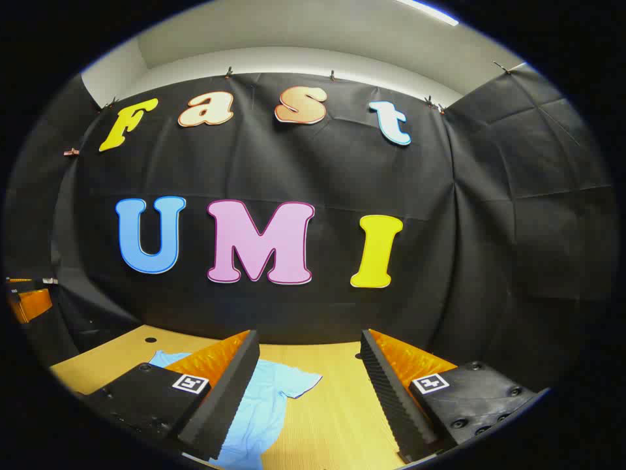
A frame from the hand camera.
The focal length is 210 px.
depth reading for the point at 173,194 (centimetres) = 63.2
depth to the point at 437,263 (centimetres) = 77.5
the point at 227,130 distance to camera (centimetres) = 68.0
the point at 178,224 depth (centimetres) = 63.3
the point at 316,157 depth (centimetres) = 73.0
